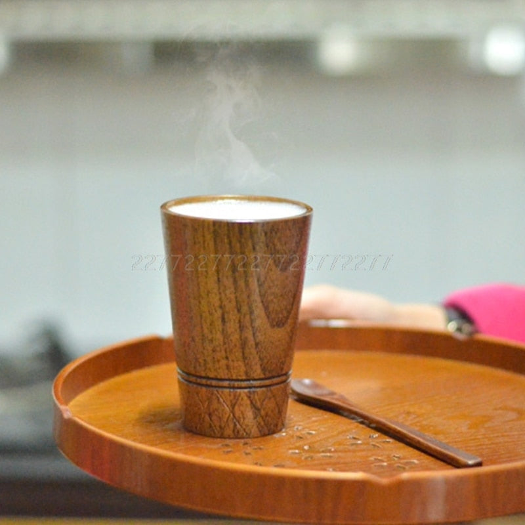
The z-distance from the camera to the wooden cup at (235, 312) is 0.651 m.
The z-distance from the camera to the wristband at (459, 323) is 1.084 m.
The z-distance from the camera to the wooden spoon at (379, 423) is 0.667 m.
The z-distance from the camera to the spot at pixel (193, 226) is 0.642 m.
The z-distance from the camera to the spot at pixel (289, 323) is 0.668 m.
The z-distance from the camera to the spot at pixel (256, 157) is 0.700 m.
